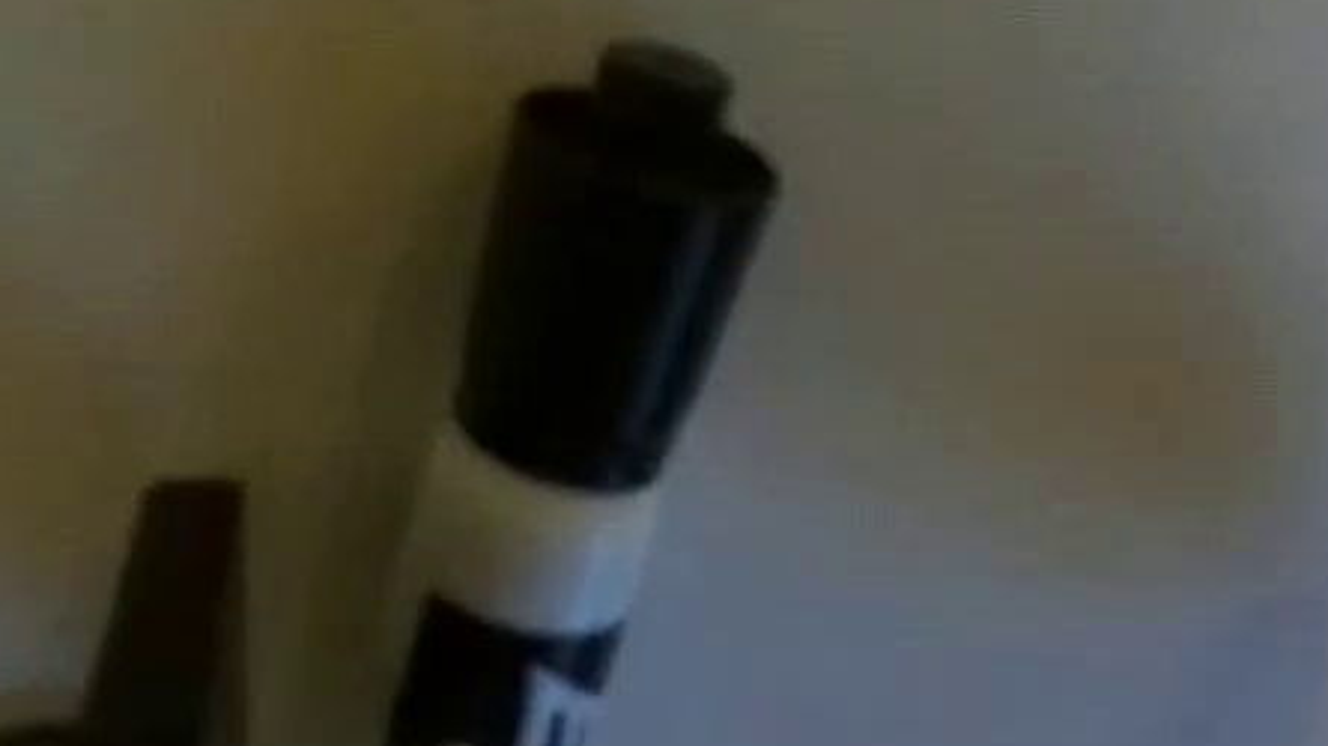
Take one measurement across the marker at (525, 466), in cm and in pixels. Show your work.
Physical size ~ 1.6 cm
Edges: (439, 438), (652, 507)
Apparent size = sqrt((652 - 439)**2 + (507 - 438)**2) = 224 px
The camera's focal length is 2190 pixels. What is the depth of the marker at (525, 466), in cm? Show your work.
Distance from the camera = focal length * physical size / apparent size = 2190 * 1.6 / 224 = 15.6 cm
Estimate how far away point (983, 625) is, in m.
0.180
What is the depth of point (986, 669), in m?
0.182
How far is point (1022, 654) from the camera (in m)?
0.182
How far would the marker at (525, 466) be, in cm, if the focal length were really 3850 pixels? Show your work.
Distance from the camera = focal length * physical size / apparent size = 3850 * 1.6 / 224 = 27.5 cm
